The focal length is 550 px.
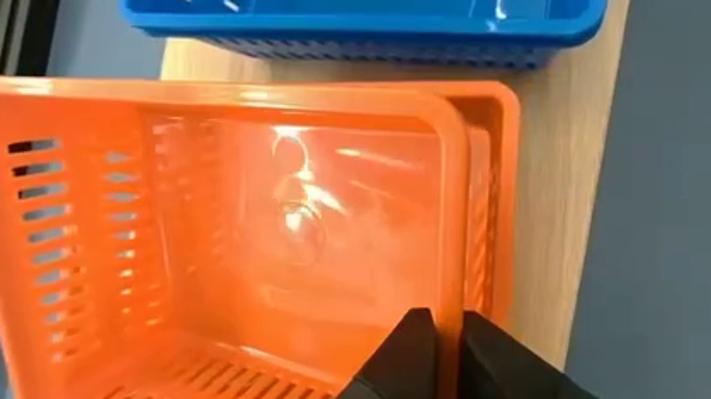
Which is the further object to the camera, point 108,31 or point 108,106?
point 108,31

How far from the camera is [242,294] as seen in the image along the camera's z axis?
209 millimetres

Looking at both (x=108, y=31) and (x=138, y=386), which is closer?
(x=138, y=386)

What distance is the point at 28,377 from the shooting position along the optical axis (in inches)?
7.02

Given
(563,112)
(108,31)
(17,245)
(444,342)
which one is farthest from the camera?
(108,31)

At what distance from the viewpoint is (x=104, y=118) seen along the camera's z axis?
195 millimetres

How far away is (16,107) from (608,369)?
0.238m

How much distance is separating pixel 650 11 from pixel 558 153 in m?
0.090

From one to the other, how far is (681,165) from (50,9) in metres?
0.348

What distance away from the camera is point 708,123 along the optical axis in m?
0.224

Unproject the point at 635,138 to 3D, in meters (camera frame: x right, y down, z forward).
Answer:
(0.122, -0.027, 0.233)

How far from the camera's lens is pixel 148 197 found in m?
0.213

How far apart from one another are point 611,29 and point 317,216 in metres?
0.129

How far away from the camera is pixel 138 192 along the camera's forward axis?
21.0 cm

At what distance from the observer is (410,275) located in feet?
0.578

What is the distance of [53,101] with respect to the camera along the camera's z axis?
0.590ft

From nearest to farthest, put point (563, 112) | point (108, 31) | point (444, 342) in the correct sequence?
point (444, 342) → point (563, 112) → point (108, 31)

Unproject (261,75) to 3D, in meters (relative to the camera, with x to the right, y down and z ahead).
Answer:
(-0.039, -0.052, 0.238)

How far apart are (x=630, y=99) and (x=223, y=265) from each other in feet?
0.606

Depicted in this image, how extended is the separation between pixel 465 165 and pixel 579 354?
0.178m

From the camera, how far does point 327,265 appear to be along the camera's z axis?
0.192 metres

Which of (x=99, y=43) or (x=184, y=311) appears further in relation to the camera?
(x=99, y=43)

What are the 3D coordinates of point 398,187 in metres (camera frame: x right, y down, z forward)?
(0.014, -0.004, 0.175)
